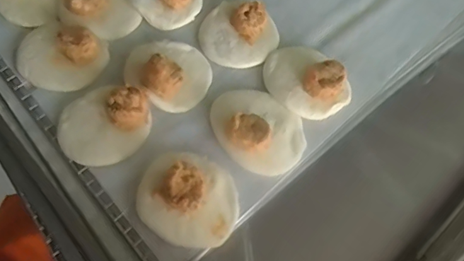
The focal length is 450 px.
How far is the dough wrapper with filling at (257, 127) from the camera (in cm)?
43.0
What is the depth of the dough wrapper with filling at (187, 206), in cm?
39.5
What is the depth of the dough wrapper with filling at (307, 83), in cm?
46.6
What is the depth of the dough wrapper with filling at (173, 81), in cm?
45.4
